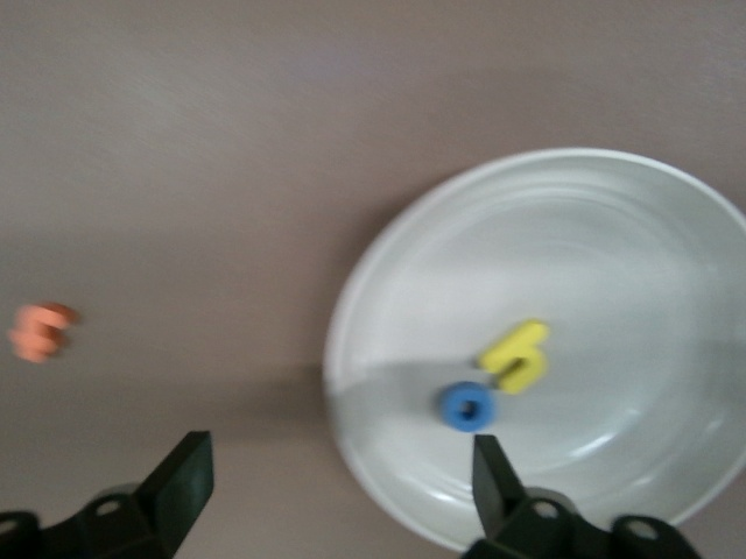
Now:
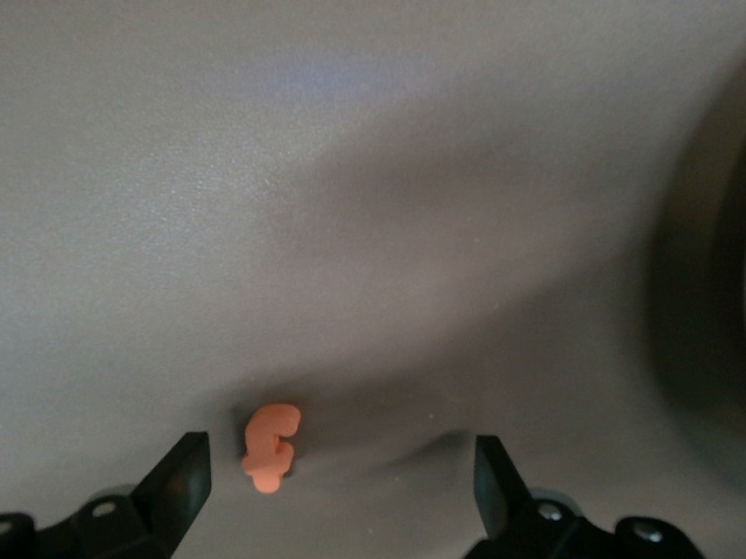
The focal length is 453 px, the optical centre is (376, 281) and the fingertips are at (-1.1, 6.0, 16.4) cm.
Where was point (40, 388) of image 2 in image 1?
out of view
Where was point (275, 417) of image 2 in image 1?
[44, 310]
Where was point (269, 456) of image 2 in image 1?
[35, 336]
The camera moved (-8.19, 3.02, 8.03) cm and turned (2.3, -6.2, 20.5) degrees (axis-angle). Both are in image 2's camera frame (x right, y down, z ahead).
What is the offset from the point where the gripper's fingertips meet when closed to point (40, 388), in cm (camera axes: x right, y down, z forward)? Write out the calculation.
In image 1: out of view, so can't triangulate
Depth by eye ≈ 16.1 cm
Right of the camera ≈ -12.1 cm
Down from the camera ≈ 3.9 cm
From the fingertips = (right, down, depth) − fingertips = (-12.1, 3.9, 16.1) − (-1.1, 6.0, 16.4) = (-11.0, -2.1, -0.3) cm
Between the fingers? no
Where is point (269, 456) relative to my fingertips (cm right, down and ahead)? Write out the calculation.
In image 1: (35, 336)
Lens distortion: small
Corrected for the turn = (35, 336) rotated by (-2.3, 6.2, -20.5) degrees = (143, 451)
Shift in x = 143 − 269 = -126 px
Pixels from centre = 143 − 376 = -233 px
Depth = (focal length × move right − pixels from centre × move ahead) / shift = (453 × (-8.19) − (-233) × 8.03) / (-126) = (-3710.07 − (-1870.99)) / (-126) = -1839.08 / (-126) = 14.6 cm
Right of the camera = (x − centre x) × depth / focal length = (269 − 376) × 14.6 / 453 = -3.4 cm
Down from the camera = (y − centre y) × depth / focal length = (456 − 281) × 14.6 / 453 = 5.6 cm
From the fingertips = (right, down, depth) − fingertips = (-3.4, 5.6, 14.6) − (-1.1, 6.0, 16.4) = (-2.3, -0.4, -1.8) cm
Between the fingers? maybe
